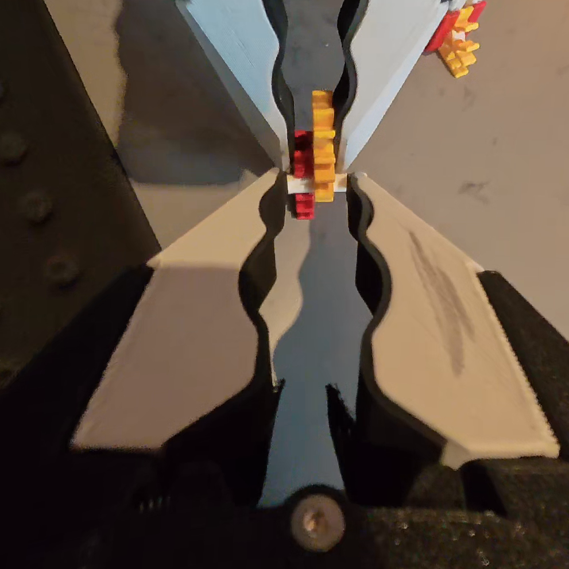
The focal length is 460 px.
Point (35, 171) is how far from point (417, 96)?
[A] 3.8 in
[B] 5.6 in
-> [B]
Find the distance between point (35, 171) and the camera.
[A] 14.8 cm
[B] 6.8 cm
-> [A]
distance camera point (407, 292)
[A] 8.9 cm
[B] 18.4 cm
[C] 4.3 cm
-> [A]
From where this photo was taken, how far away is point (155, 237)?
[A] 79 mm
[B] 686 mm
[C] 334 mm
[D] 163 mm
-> [D]
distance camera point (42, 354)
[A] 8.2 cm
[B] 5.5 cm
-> [A]
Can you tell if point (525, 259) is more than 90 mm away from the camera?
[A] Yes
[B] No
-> [A]
